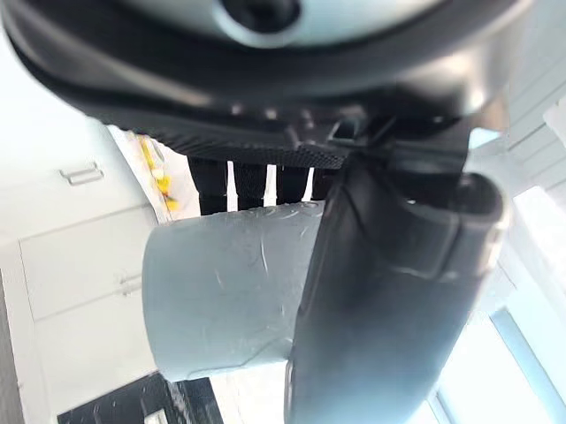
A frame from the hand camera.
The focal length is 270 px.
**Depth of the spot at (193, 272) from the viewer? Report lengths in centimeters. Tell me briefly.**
The distance from the camera to the spot at (193, 272) is 9.6 cm.

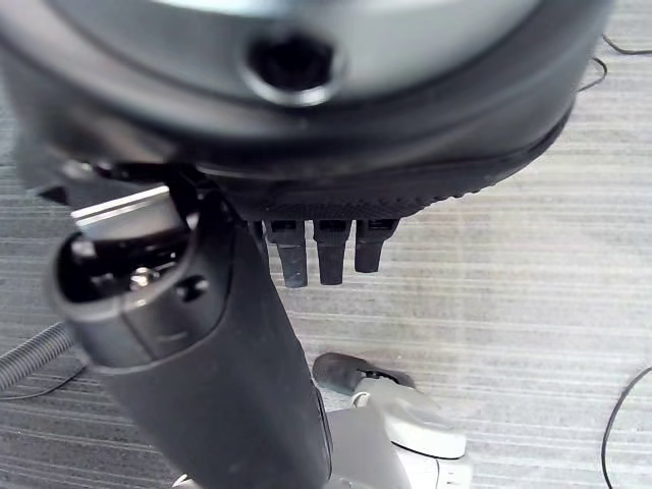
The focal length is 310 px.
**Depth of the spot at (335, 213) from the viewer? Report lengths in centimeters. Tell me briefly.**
The distance from the camera to the spot at (335, 213) is 8.6 cm.

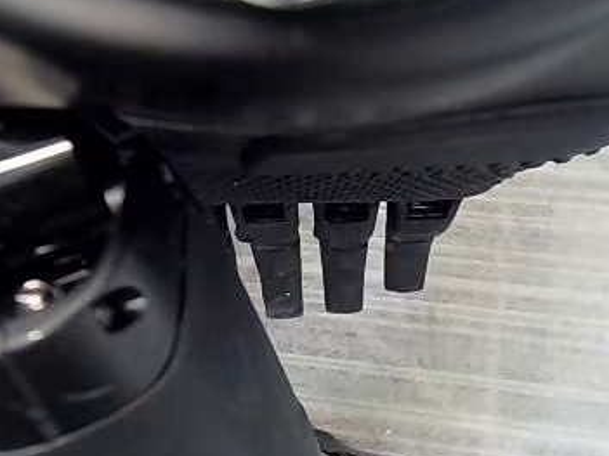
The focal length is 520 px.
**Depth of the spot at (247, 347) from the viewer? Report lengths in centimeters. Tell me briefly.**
The distance from the camera to the spot at (247, 347) is 7.0 cm.

